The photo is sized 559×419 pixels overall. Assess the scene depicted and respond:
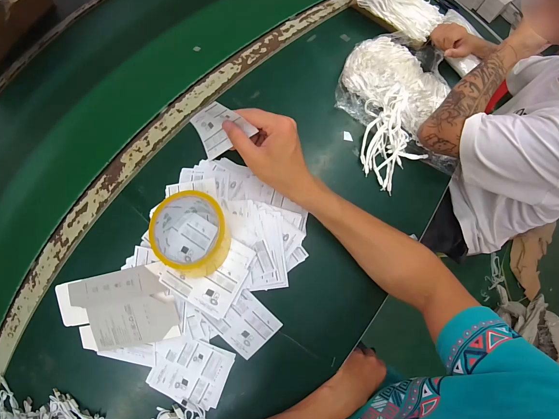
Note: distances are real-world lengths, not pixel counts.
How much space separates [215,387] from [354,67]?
0.551 meters

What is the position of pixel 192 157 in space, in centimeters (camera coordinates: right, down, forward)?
(-12.7, -7.4, 41.1)

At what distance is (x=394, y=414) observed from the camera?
29.5 centimetres

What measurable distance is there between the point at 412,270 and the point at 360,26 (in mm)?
523

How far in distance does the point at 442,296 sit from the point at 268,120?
32.8 cm

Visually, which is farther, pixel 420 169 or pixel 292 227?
pixel 420 169

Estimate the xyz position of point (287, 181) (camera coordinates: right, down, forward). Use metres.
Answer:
(0.010, -0.035, 0.364)

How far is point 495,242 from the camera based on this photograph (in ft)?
1.849

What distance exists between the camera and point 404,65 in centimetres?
51.0

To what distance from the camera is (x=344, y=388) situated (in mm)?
338

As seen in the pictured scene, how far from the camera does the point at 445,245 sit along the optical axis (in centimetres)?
63.1

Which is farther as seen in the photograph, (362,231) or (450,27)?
(450,27)

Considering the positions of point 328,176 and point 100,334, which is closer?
point 100,334

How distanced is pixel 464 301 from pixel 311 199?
0.847ft

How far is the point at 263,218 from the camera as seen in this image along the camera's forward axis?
392mm

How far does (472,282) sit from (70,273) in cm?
147.4

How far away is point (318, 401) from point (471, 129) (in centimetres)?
45.2

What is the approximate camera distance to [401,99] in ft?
1.469

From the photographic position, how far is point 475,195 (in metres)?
0.555

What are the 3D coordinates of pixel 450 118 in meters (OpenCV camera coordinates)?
(0.265, -0.145, 0.396)

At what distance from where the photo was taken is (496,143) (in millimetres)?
358
